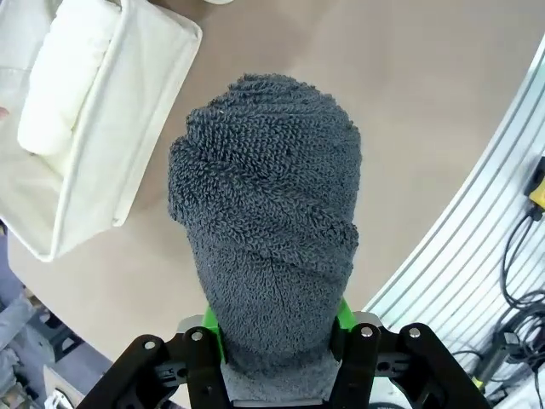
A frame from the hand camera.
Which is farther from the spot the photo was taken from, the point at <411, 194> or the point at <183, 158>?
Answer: the point at <411, 194>
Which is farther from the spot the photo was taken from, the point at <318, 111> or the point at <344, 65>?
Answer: the point at <344, 65>
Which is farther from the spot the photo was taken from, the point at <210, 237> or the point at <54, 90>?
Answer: the point at <54, 90>
